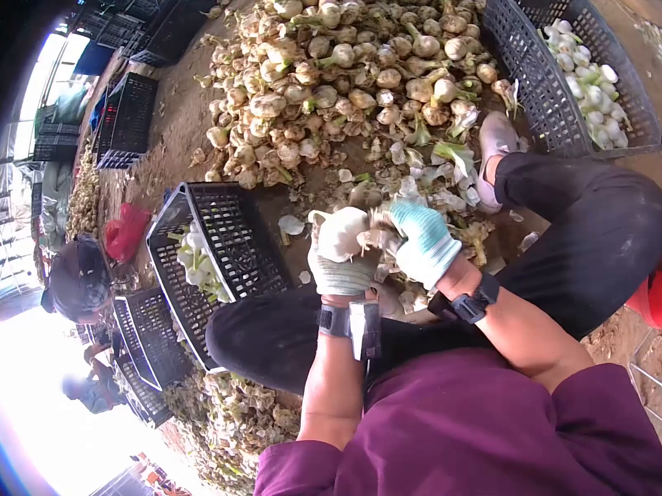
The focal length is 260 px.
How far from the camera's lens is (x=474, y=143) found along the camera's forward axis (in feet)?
1.62

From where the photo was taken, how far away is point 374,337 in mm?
272

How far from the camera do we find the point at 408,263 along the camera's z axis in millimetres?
258

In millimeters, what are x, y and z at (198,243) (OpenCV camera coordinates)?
(-368, -14, 639)

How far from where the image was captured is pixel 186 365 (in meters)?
1.02

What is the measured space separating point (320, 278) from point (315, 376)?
0.426ft

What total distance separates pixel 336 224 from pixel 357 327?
0.386 feet

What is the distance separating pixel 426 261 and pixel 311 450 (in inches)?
9.17

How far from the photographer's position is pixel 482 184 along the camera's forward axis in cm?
44.9

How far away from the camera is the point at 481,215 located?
1.722ft

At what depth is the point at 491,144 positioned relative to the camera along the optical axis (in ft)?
1.40

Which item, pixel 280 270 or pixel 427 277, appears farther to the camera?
pixel 280 270

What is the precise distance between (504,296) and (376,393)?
7.81 inches

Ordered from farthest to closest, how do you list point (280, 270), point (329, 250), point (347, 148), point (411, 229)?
point (280, 270), point (347, 148), point (329, 250), point (411, 229)

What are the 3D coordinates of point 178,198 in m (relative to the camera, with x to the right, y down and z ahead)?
(-0.407, -0.128, 0.575)

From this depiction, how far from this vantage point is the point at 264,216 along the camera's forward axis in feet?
2.41

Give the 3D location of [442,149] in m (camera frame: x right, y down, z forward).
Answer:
(0.242, -0.225, 0.501)

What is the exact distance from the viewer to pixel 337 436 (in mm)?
235

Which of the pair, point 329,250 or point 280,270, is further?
point 280,270

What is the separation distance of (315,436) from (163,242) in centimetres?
70.8

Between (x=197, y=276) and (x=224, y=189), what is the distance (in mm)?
267

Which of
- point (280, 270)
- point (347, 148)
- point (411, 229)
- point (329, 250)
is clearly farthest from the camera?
point (280, 270)
